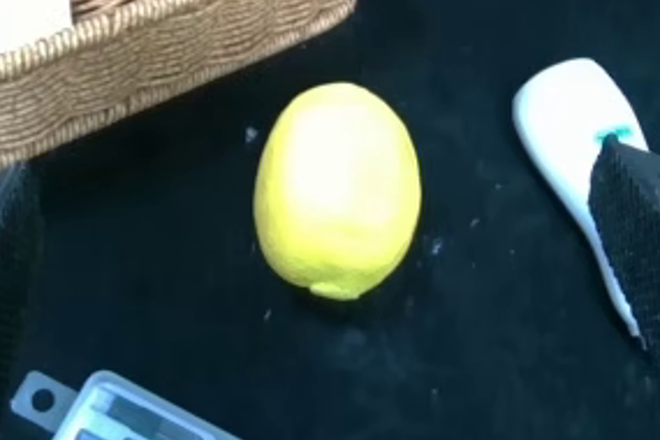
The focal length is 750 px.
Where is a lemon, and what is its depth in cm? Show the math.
Location: (339, 191)
Edges: (313, 292), (364, 90)
Size in pixels = √((364 − 313)² + (292 − 90)²) = 208 px
Physical size ≈ 7.6 cm
Depth = focal length × physical size ÷ size in pixels = 750 × 7.6 ÷ 208 = 27.4 cm
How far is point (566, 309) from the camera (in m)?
0.310
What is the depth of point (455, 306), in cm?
30.3
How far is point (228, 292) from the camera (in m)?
0.290
